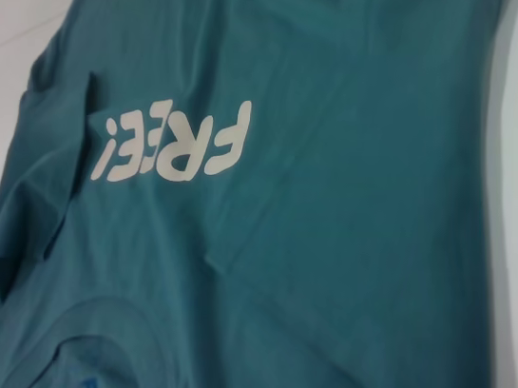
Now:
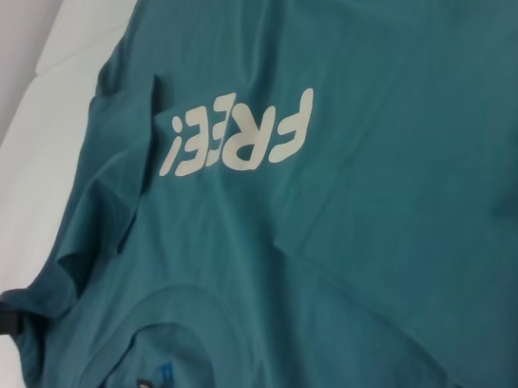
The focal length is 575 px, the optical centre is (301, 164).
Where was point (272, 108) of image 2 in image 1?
[209, 118]
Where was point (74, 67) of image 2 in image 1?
[6, 56]
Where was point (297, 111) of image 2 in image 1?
[235, 123]
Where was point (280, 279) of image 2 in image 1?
[210, 295]
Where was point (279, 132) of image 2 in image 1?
[216, 144]
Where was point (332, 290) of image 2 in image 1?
[260, 309]
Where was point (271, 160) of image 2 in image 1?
[206, 172]
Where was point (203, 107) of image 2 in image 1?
[139, 112]
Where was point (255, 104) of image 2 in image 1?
[192, 112]
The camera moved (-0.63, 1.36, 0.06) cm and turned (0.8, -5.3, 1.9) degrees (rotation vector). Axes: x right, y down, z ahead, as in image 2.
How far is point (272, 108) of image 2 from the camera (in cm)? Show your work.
In image 1: (209, 118)
Lens distortion: small
Without the rotation = (209, 118) rotated by (-0.8, 5.3, -1.9) degrees = (262, 129)
Disparity in y = 129 − 108 = 21 px
Pixels from centre = 129 − 164 = -35 px
Depth = (focal length × move down − pixels from centre × move ahead) ÷ disparity = (575 × 1.36 − (-35) × 0.06) ÷ 21 = (782 − (-2.1)) ÷ 21 = 784.1 ÷ 21 = 37.3 cm
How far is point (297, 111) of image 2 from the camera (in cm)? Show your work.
In image 1: (235, 123)
Lens distortion: small
Without the rotation = (235, 123) rotated by (-0.8, 5.3, -1.9) degrees = (287, 133)
Disparity in y = 133 − 111 = 22 px
Pixels from centre = 133 − 164 = -31 px
Depth = (focal length × move down − pixels from centre × move ahead) ÷ disparity = (575 × 1.36 − (-31) × 0.06) ÷ 22 = (782 − (-1.86)) ÷ 22 = 783.86 ÷ 22 = 35.6 cm
